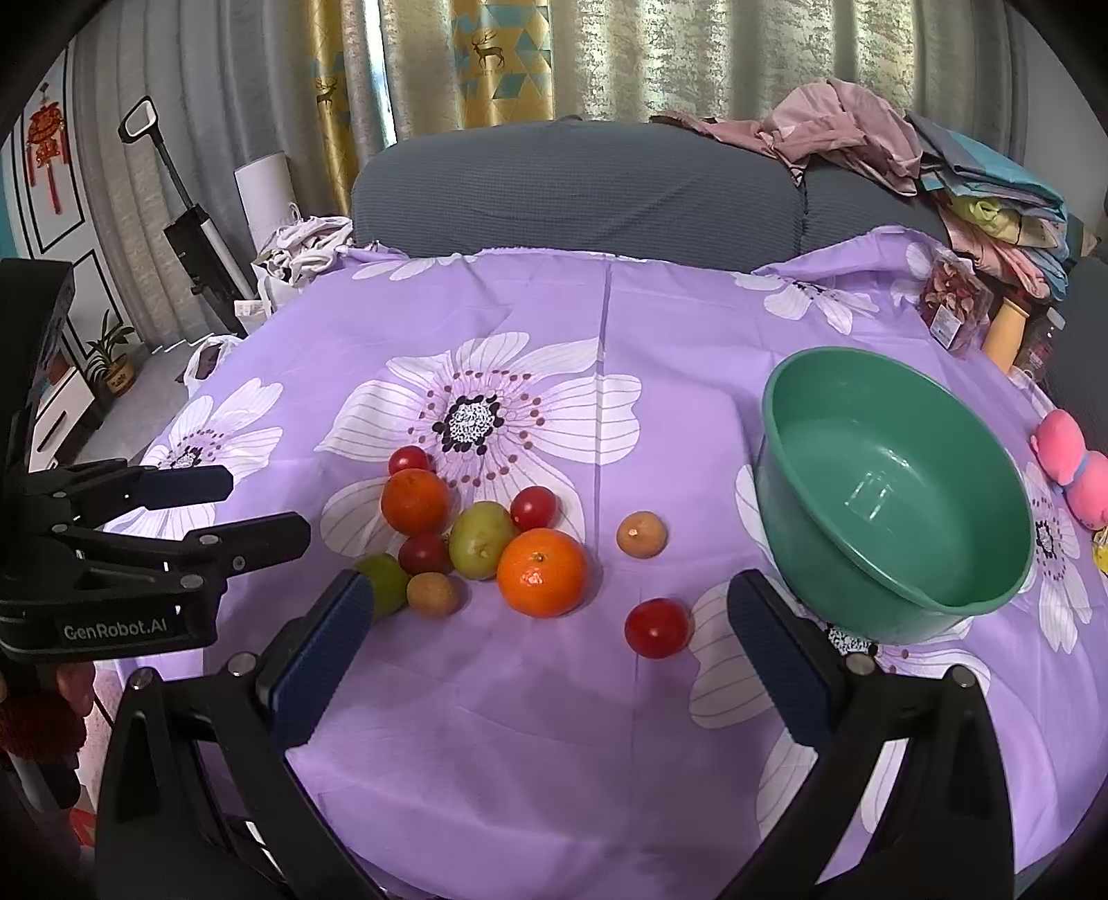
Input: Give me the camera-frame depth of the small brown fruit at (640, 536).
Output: 22.1 cm
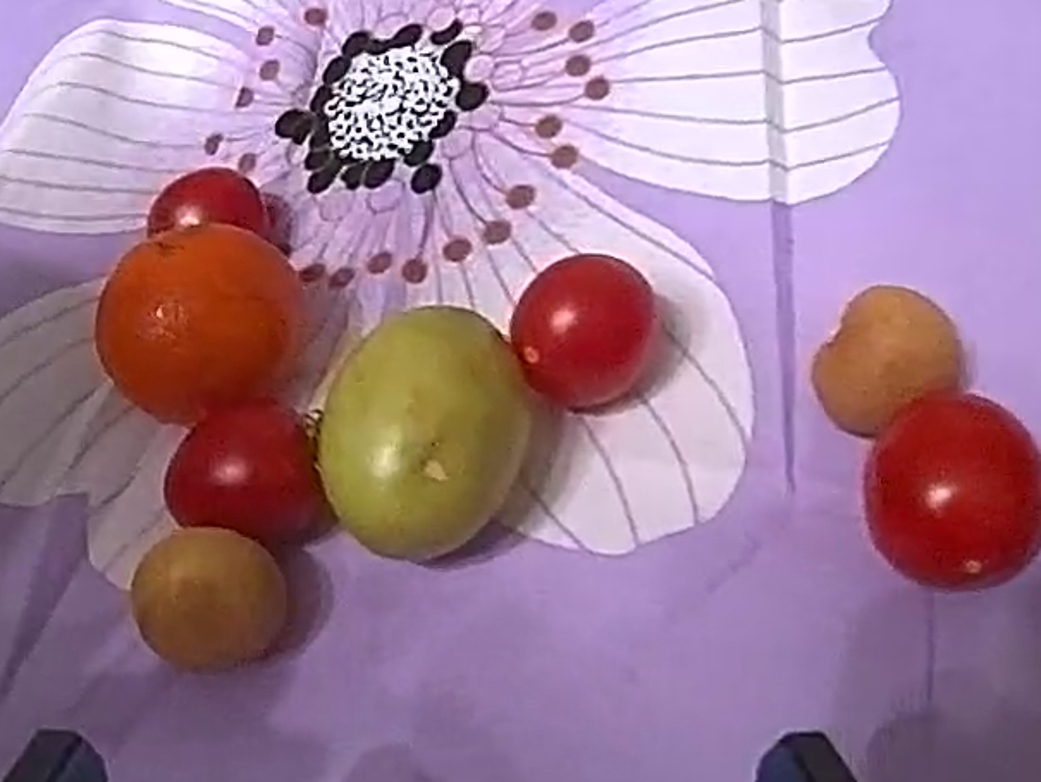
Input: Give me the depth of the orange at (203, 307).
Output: 19.2 cm
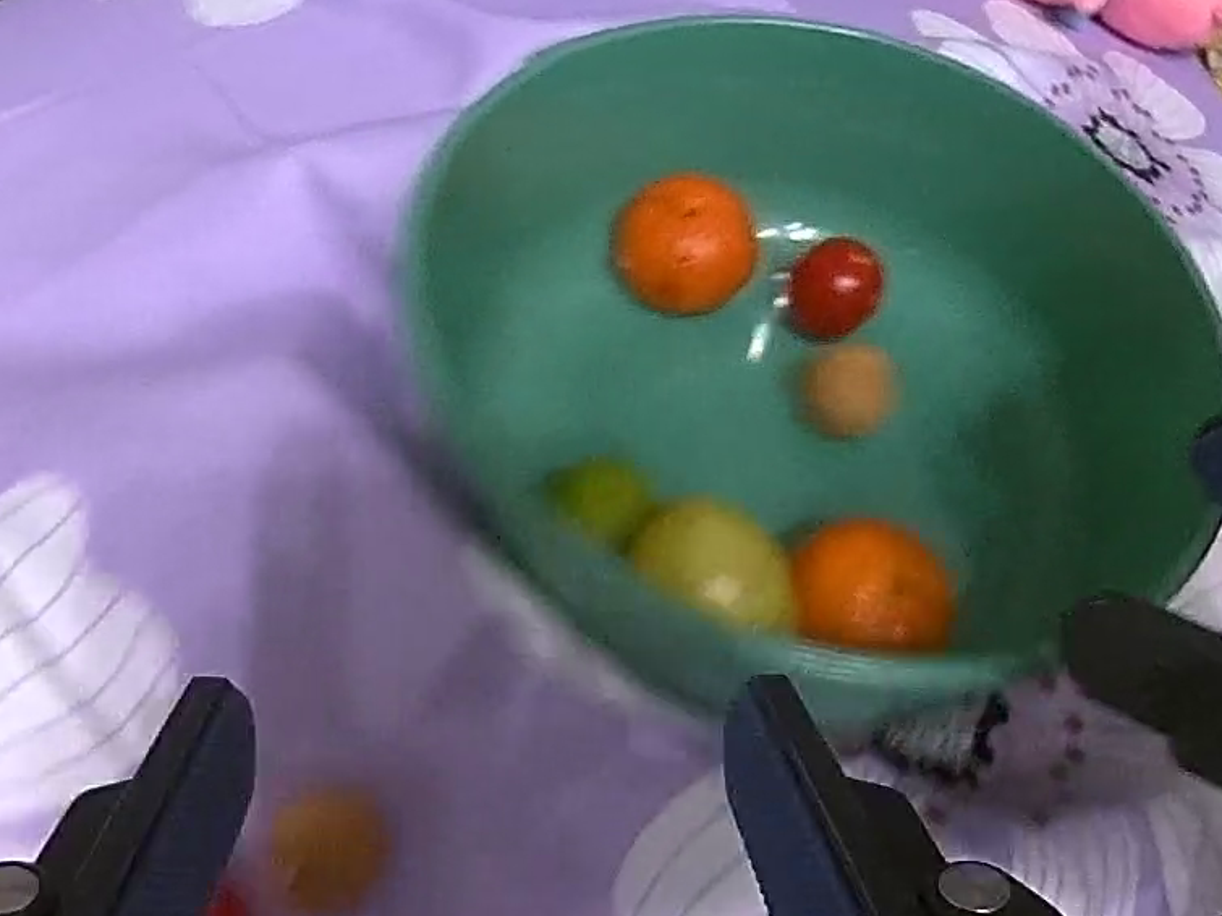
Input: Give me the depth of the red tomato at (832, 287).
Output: 27.4 cm
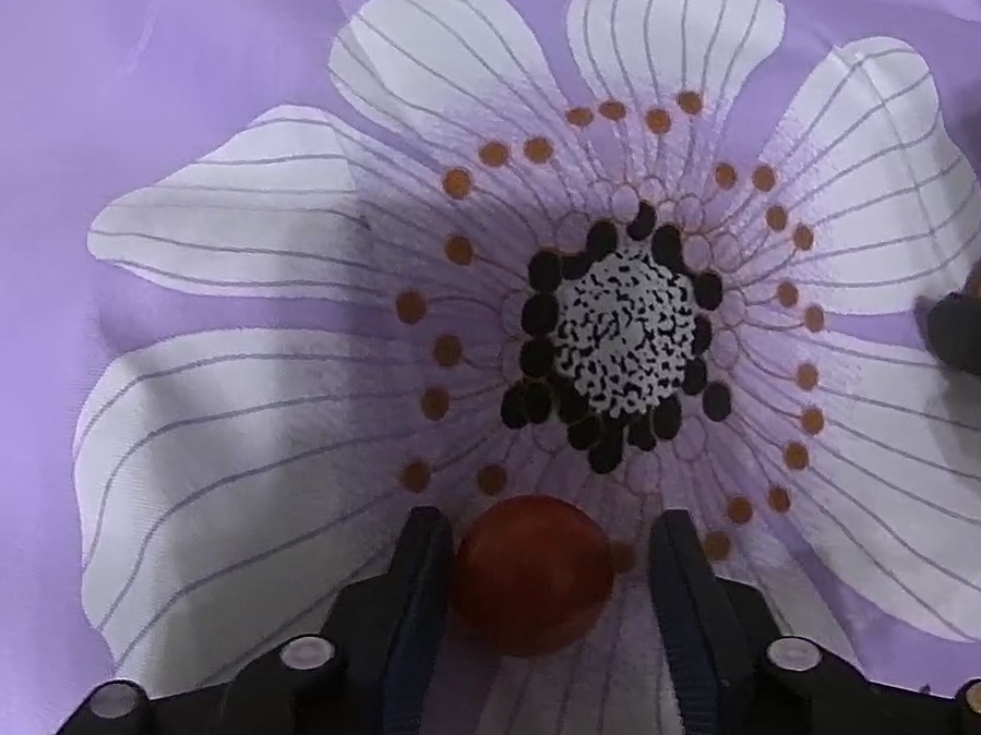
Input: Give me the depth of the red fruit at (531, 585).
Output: 10.4 cm
